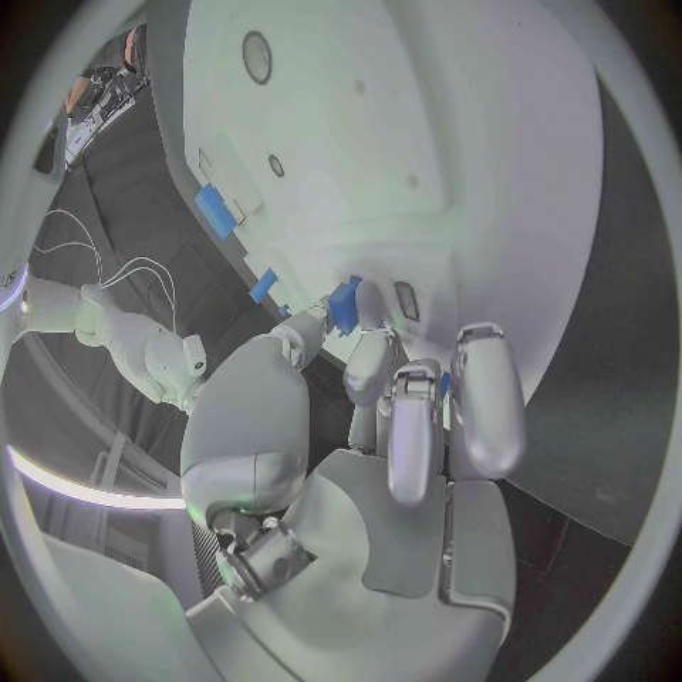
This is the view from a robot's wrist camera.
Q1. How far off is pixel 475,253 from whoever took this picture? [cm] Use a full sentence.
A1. Pixel 475,253 is at a depth of 6.2 centimeters.

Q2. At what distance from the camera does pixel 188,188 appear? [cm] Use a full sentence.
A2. Pixel 188,188 lies at roughly 32.4 centimeters from the camera.

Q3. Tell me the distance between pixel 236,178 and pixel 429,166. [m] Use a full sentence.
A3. Pixel 429,166 lies at a distance from pixel 236,178 of about 0.156 meters.

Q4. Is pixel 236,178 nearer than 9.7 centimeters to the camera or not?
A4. nope

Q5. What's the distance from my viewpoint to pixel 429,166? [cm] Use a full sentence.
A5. Looking through the camera, pixel 429,166 is about 4.8 centimeters away.

